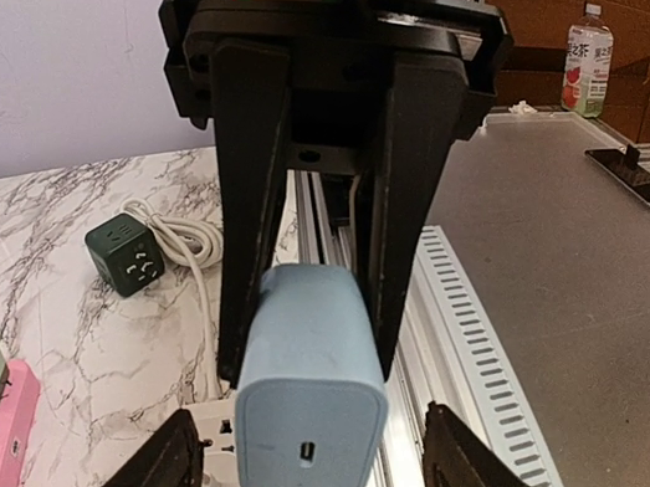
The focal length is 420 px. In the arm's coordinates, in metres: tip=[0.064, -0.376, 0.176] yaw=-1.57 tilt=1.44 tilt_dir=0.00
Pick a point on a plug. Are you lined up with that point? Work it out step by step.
Plug: at (312, 390)
Going straight down, the gripper lands at: (311, 429)
Gap right in the image: about 0.003 m
Gap up in the image: about -0.011 m, ignoring height (the point only appears above the landing spot because of the viewpoint)
Image right, in the arm's axes = (cos(yaw), sin(yaw)) = (cos(-1.57), sin(-1.57)) = (0.001, -1.000)
Image up, in the arm's axes = (-sin(yaw), cos(yaw)) = (1.000, 0.001)
Move = gap right * image right + gap up * image up = 0.003 * (0.001, -1.000) + (-0.011) * (1.000, 0.001) = (-0.011, -0.003) m
Target = tip + move = (0.064, -0.376) + (-0.011, -0.003) = (0.053, -0.379) m
Distance to move = sqrt((-0.011)^2 + (-0.003)^2) = 0.011 m
Lined up (within 0.02 m)? 0.011 < 0.02, so yes
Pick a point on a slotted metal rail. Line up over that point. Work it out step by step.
Slotted metal rail: at (449, 314)
Going straight down, the gripper lands at: (311, 429)
Gap right in the image: about 0.107 m
Gap up in the image: about 0.186 m
Image right, in the arm's axes = (cos(yaw), sin(yaw)) = (cos(-1.57), sin(-1.57)) = (0.001, -1.000)
Image up, in the arm's axes = (-sin(yaw), cos(yaw)) = (1.000, 0.001)
Move = gap right * image right + gap up * image up = 0.107 * (0.001, -1.000) + 0.186 * (1.000, 0.001) = (0.186, -0.107) m
Target = tip + move = (0.064, -0.376) + (0.186, -0.107) = (0.250, -0.483) m
Distance to move = sqrt(0.186^2 + (-0.107)^2) = 0.215 m
Already lined up (within 0.02 m)? 0.215 >= 0.02, so no
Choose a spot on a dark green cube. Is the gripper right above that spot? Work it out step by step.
Dark green cube: at (126, 255)
Going straight down, the gripper lands at: (311, 429)
Gap right in the image: about -0.179 m
Gap up in the image: about 0.239 m
Image right, in the arm's axes = (cos(yaw), sin(yaw)) = (cos(-1.57), sin(-1.57)) = (0.001, -1.000)
Image up, in the arm's axes = (-sin(yaw), cos(yaw)) = (1.000, 0.001)
Move = gap right * image right + gap up * image up = -0.179 * (0.001, -1.000) + 0.239 * (1.000, 0.001) = (0.239, 0.179) m
Target = tip + move = (0.064, -0.376) + (0.239, 0.179) = (0.303, -0.197) m
Distance to move = sqrt(0.239^2 + 0.179^2) = 0.299 m
Lined up (within 0.02 m)? 0.299 >= 0.02, so no
